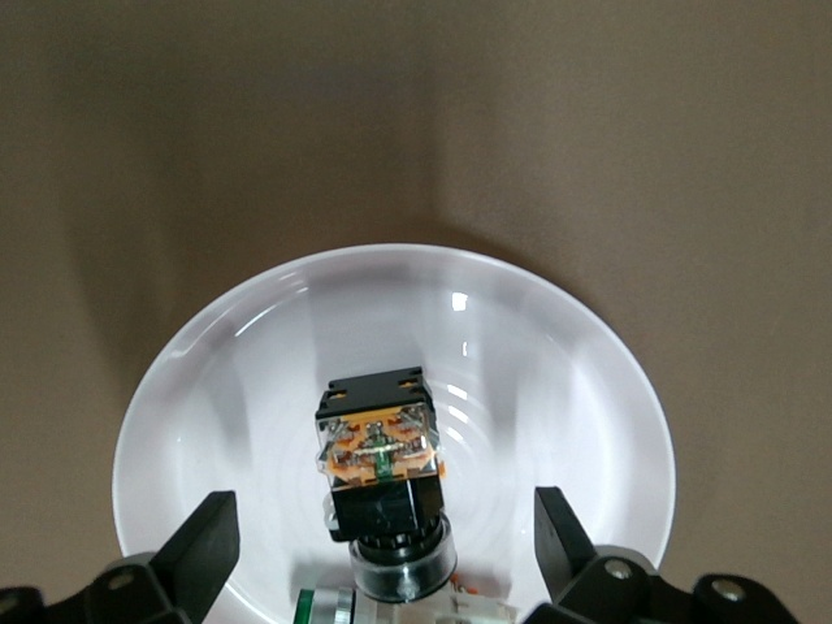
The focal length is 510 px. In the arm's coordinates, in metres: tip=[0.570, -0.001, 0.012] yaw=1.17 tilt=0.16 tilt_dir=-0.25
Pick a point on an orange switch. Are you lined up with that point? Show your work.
Orange switch: pixel (380, 449)
Going straight down, the gripper lands at: (385, 497)
Offset right in the image ≈ -0.001 m
Offset up in the image ≈ 0.023 m
Image right, in the arm's axes = (cos(yaw), sin(yaw)) = (cos(1.17), sin(1.17)) = (0.390, 0.921)
Image up, in the arm's axes = (-sin(yaw), cos(yaw)) = (-0.921, 0.390)
Move = offset right × image right + offset up × image up = -0.001 × (0.390, 0.921) + 0.023 × (-0.921, 0.390) = (-0.022, 0.008) m
Goal = tip + move = (0.570, -0.001) + (-0.022, 0.008) = (0.548, 0.007) m
Distance to move = √((-0.022)² + 0.008²) = 0.023 m
Lined up (within 0.02 m)? 0.023 ≥ 0.02, so no
